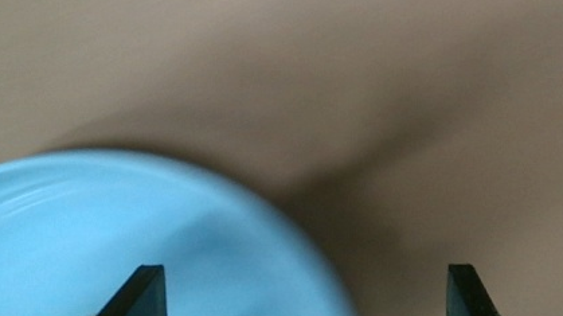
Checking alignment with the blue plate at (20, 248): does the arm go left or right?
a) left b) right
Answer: a) left
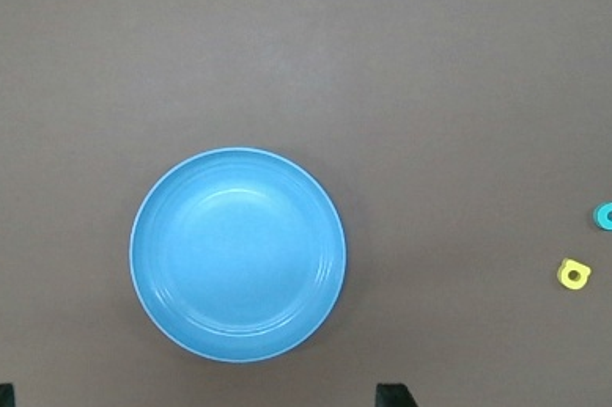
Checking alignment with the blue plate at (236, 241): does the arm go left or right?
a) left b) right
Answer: b) right
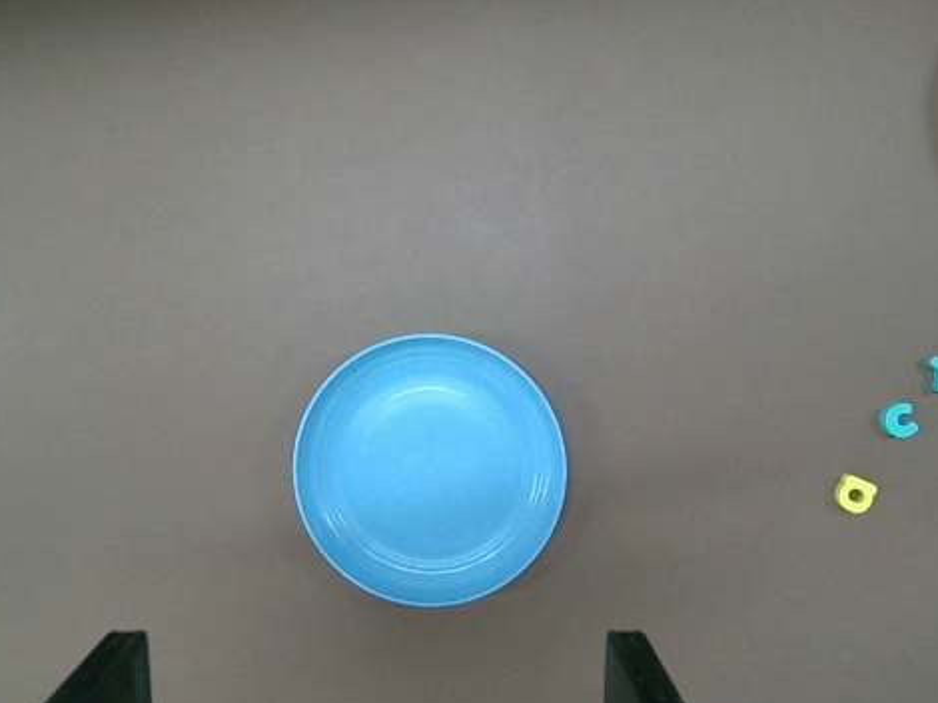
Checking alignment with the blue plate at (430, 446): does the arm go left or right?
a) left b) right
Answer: b) right
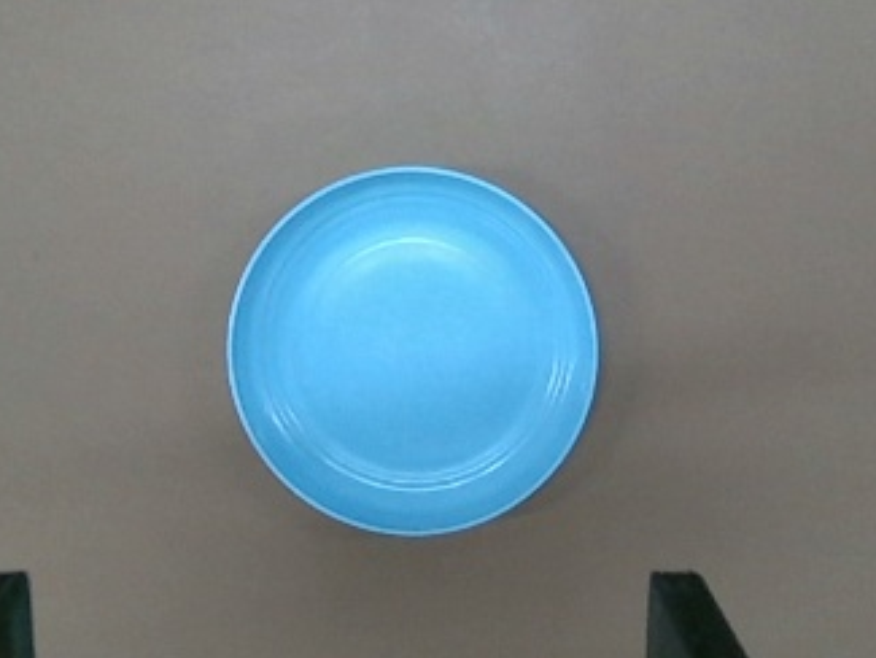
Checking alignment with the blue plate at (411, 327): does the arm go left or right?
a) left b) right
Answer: b) right
